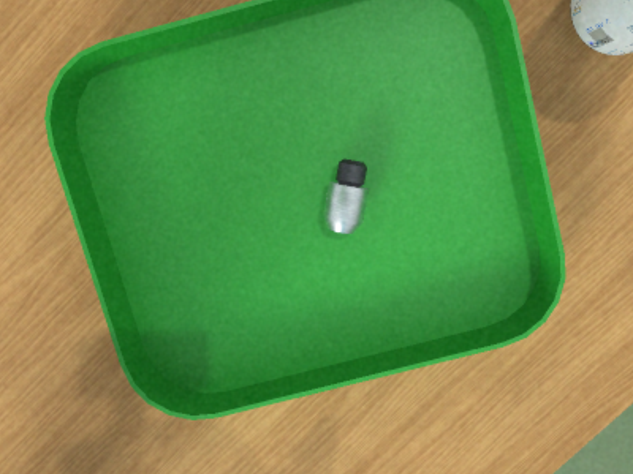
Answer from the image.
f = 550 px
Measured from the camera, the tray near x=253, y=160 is 0.313 m away.
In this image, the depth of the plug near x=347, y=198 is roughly 0.292 m.
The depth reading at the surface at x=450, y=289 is 0.320 m.
